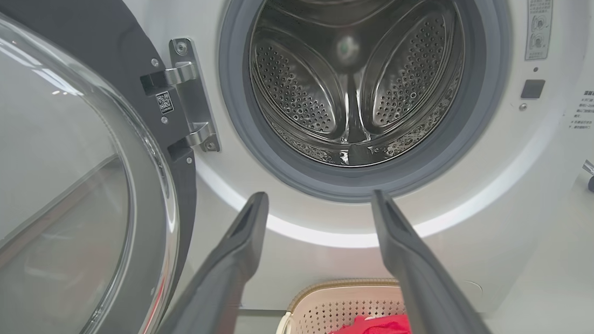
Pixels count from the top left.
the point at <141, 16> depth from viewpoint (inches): 11.0
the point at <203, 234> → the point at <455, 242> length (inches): 16.2
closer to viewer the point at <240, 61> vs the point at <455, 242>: point at <240, 61>
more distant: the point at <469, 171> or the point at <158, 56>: point at <469, 171>
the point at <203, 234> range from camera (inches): 17.7
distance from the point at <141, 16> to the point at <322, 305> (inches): 19.5
